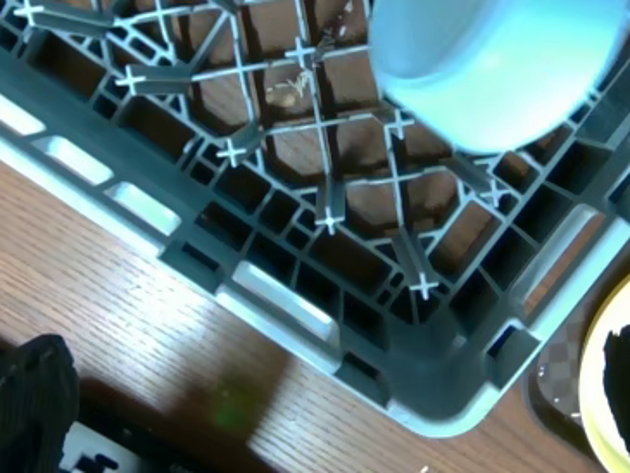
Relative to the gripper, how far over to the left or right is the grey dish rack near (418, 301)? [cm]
5.3cm right
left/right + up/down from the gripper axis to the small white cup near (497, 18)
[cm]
6.6cm right and 2.6cm up
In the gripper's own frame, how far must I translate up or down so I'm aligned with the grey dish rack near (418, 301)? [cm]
15.2cm down
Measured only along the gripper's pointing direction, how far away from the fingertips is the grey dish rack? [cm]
19.8cm
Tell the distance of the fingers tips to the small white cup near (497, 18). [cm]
16.9cm
